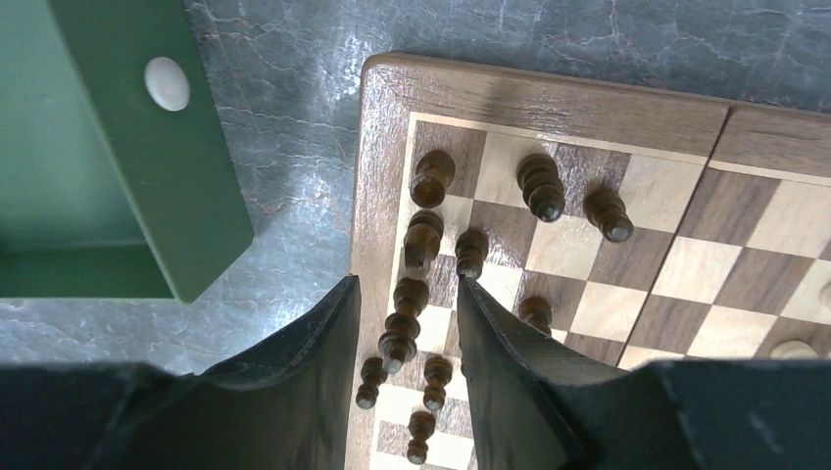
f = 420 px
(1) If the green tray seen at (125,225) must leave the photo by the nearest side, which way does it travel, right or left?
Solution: left
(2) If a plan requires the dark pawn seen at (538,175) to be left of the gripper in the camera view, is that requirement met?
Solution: no
